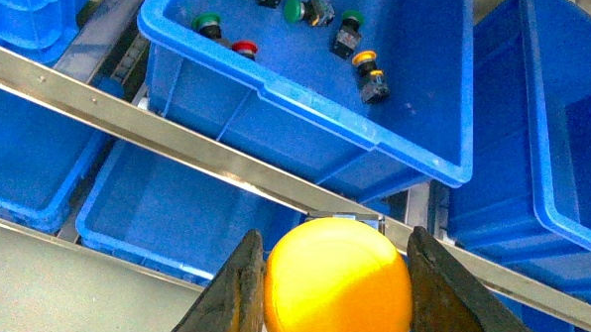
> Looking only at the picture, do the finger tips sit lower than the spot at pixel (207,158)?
yes
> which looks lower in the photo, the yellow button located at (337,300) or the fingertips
the yellow button located at (337,300)
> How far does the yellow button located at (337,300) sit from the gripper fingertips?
0.7 inches
